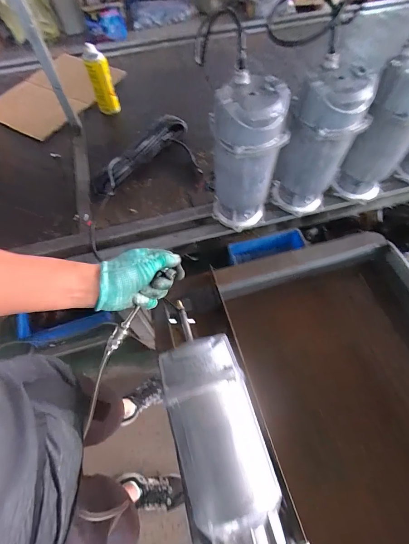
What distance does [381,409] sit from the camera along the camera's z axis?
72.8 cm

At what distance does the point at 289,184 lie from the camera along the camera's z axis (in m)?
0.672

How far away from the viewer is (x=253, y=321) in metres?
0.911

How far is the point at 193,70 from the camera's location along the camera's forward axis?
101.5 centimetres

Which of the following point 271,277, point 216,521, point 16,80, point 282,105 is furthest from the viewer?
point 16,80

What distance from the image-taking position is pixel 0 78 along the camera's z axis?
3.756 feet

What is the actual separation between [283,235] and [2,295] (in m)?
1.307

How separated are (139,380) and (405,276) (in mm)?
1143

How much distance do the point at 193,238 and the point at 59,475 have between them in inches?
20.06

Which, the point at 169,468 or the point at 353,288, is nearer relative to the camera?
the point at 353,288

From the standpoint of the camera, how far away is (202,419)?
38.2 centimetres

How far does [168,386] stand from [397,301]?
680 mm

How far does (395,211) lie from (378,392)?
4.271ft

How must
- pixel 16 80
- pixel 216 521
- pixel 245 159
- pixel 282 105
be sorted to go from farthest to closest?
pixel 16 80 > pixel 245 159 > pixel 282 105 > pixel 216 521

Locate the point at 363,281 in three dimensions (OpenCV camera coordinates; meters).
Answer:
(0.442, 0.027, 0.776)

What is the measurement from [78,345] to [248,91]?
115.6 centimetres

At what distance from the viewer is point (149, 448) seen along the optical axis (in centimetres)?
121.1

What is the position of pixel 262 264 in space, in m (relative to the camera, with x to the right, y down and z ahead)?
(0.135, -0.019, 0.651)

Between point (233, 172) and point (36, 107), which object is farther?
point (36, 107)

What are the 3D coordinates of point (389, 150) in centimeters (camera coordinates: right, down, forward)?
(40.8, -26.8, 61.5)

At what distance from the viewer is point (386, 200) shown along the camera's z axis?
2.527 ft

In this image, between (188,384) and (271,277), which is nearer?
(188,384)

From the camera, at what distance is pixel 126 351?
1.344 m
